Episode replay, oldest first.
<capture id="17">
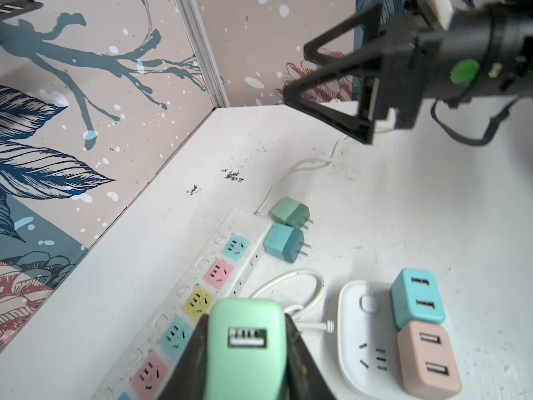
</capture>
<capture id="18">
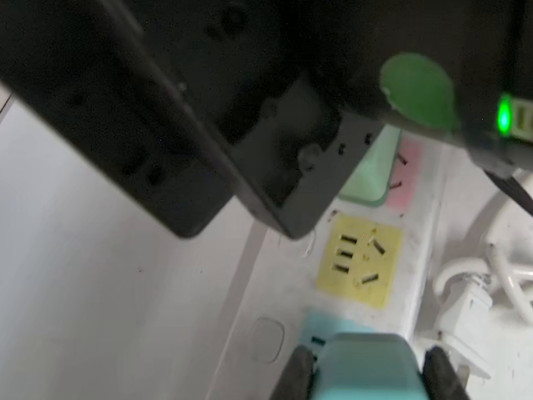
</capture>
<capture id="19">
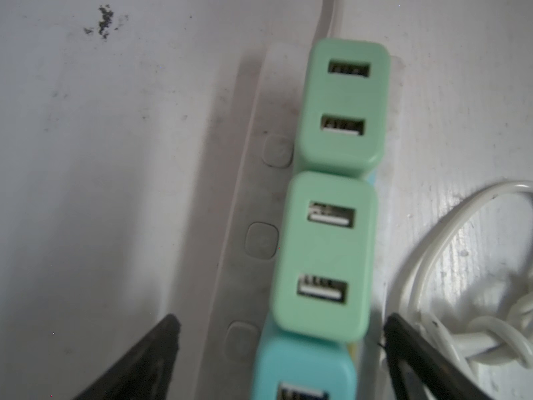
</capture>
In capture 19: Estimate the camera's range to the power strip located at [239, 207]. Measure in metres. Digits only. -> 0.110
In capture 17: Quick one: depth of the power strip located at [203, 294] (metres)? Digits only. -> 0.291
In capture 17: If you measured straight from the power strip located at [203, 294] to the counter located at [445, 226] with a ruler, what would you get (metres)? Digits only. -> 0.328
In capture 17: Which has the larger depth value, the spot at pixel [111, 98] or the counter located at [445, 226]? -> spot at pixel [111, 98]
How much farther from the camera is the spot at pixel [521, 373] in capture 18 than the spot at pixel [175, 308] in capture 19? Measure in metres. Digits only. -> 0.021
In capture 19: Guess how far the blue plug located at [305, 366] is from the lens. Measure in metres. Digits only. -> 0.056
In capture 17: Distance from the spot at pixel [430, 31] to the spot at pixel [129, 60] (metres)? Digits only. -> 0.583
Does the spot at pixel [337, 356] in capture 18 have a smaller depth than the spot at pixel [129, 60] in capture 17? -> yes
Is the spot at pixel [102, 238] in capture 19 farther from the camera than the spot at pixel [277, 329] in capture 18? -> no
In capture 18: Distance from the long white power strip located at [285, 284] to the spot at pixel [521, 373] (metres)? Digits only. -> 0.113
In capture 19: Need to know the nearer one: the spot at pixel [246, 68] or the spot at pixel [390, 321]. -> spot at pixel [390, 321]
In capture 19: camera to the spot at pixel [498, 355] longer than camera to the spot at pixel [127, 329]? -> no
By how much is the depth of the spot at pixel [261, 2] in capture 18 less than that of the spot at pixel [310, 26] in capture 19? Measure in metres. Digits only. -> 0.095
